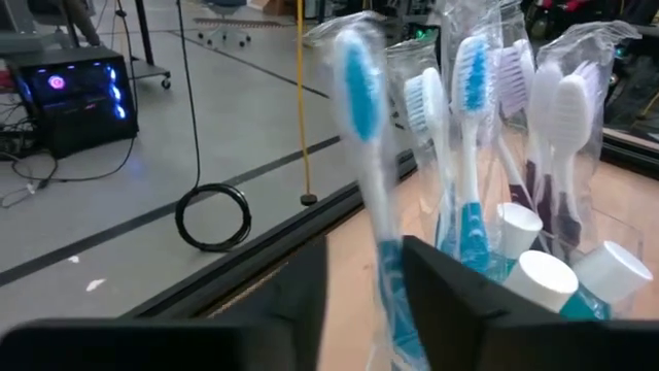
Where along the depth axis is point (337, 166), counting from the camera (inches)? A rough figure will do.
78 in
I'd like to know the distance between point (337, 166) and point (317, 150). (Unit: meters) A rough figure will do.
0.20 m
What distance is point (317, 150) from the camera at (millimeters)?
2113 mm
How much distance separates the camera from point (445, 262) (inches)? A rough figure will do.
3 in
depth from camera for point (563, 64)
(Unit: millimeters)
151 mm
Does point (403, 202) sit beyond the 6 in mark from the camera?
yes
